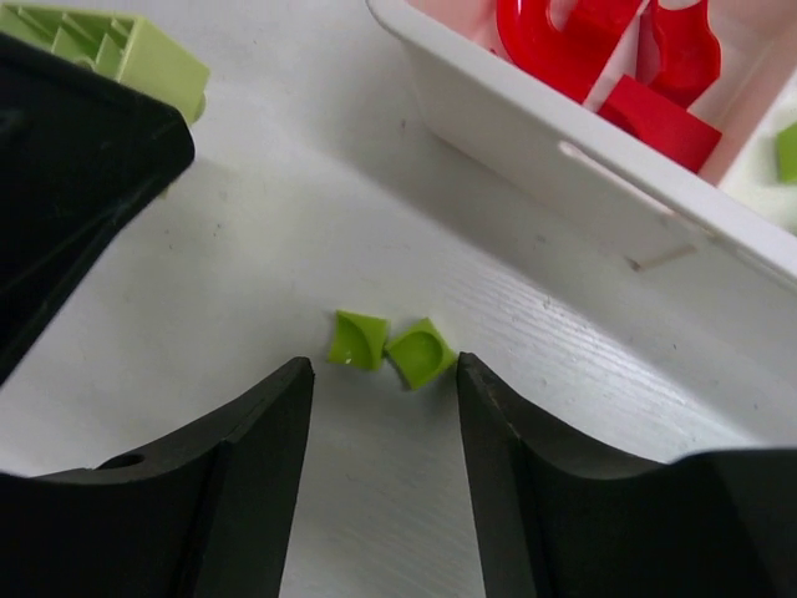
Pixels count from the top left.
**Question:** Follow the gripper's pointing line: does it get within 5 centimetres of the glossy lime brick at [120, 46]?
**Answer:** no

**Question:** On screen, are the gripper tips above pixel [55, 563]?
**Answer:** Yes.

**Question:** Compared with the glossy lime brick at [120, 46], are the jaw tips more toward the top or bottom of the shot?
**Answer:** The jaw tips are nearer the bottom of the shot than the glossy lime brick at [120, 46].

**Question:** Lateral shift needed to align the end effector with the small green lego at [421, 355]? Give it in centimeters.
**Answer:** Close to 1.2 centimetres to the right.

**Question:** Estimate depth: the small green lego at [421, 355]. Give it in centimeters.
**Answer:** Approximately 15.3 centimetres.

